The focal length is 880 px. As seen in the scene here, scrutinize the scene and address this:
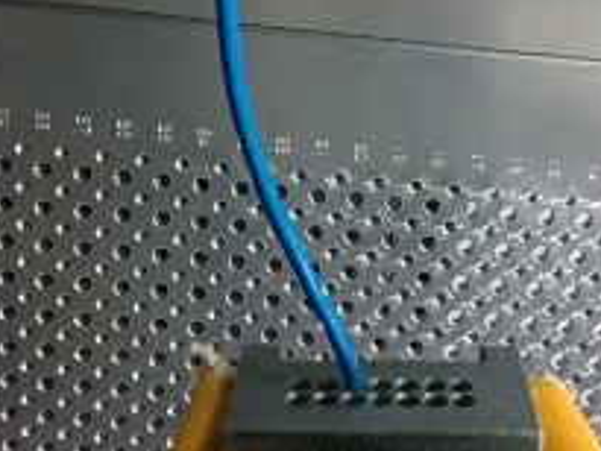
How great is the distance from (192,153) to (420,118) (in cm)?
11.5

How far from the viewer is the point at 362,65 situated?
1.421 feet

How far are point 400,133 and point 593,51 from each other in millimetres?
102

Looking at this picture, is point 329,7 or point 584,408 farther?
point 584,408

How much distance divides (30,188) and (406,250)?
0.191m

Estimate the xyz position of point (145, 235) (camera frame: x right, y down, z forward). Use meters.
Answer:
(-0.079, 0.006, 0.462)

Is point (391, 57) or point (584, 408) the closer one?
point (391, 57)

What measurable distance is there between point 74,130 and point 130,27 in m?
0.058

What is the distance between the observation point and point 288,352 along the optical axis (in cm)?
47.7

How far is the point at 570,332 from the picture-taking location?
1.514ft

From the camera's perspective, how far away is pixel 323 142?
1.455 feet

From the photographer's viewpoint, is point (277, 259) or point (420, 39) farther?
point (277, 259)

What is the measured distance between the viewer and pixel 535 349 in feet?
1.525

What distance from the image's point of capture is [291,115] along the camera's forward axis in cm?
44.1

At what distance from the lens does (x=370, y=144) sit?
0.442 metres

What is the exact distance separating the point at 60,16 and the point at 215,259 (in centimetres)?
13.7

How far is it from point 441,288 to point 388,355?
47 millimetres

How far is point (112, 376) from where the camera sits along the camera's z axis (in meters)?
0.480

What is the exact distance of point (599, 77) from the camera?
0.427m

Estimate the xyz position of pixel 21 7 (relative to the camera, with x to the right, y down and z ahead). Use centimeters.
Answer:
(-13.0, -10.2, 43.6)

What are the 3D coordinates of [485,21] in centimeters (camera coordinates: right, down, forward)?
(8.9, -9.8, 42.5)
